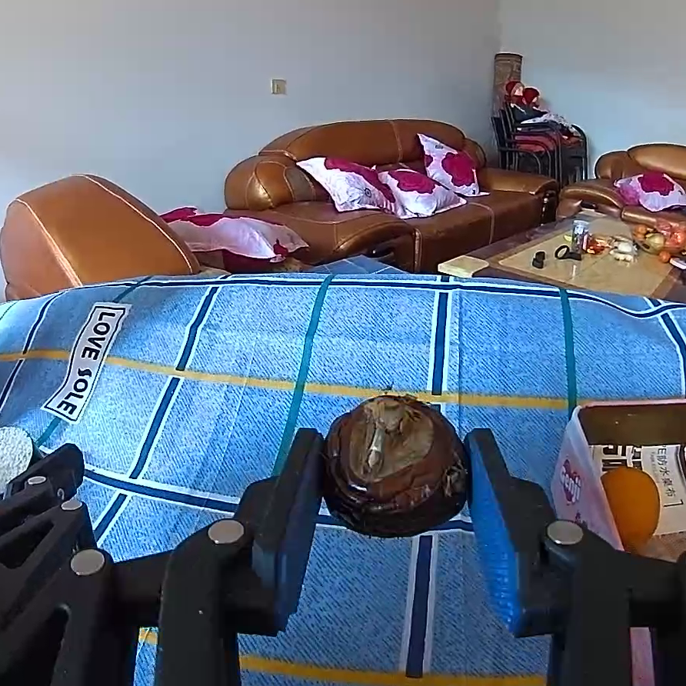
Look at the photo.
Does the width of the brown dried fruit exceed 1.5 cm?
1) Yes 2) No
1) Yes

